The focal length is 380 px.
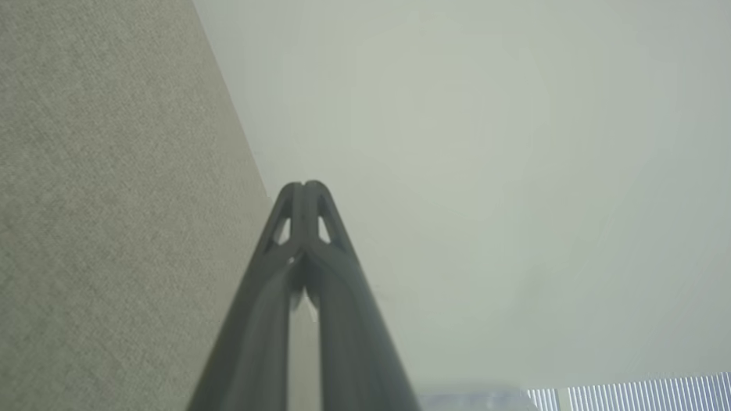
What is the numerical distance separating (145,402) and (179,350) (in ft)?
0.129

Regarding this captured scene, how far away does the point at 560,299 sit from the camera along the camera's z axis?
0.958m

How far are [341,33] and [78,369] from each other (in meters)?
0.514

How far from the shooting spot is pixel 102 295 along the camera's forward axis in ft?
0.598

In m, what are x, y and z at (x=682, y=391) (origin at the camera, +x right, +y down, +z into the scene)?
(0.838, 0.494, 1.132)

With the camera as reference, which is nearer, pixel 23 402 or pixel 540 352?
pixel 23 402

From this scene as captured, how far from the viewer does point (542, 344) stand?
1.071 meters

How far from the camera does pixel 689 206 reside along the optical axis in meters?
0.795

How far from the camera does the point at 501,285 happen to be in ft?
3.045

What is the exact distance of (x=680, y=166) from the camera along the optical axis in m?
0.733

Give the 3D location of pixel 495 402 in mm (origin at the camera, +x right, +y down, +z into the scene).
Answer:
(347, 532, 1141)

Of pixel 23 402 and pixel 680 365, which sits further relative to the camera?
pixel 680 365

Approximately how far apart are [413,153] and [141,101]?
520 mm

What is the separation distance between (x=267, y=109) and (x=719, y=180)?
0.822m

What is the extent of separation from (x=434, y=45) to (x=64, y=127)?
51.7 cm

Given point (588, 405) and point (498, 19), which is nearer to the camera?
point (498, 19)

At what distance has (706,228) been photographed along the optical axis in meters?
0.823

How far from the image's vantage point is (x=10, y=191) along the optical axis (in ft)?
0.451

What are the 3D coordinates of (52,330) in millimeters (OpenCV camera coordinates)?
(-135, 55, 154)

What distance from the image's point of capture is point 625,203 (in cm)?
78.5

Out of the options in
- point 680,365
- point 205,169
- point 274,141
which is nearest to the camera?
point 205,169

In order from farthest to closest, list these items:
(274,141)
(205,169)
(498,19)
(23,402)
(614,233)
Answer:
(614,233) > (274,141) > (498,19) > (205,169) > (23,402)

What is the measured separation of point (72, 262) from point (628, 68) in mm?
738
